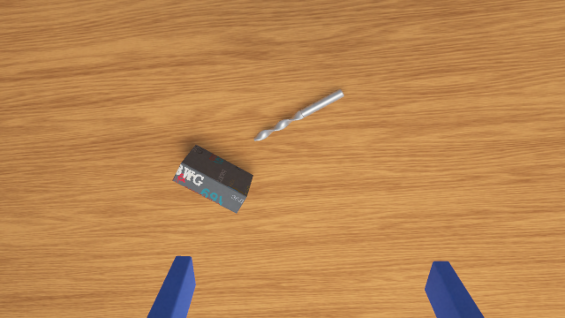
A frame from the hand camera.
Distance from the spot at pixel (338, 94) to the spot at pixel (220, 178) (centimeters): 14.6
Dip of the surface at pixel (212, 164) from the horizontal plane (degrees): 90
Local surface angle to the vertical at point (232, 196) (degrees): 89
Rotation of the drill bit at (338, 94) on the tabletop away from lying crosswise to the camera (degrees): 30
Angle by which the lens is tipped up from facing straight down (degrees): 23
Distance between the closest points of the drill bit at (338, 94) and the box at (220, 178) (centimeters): 3.9
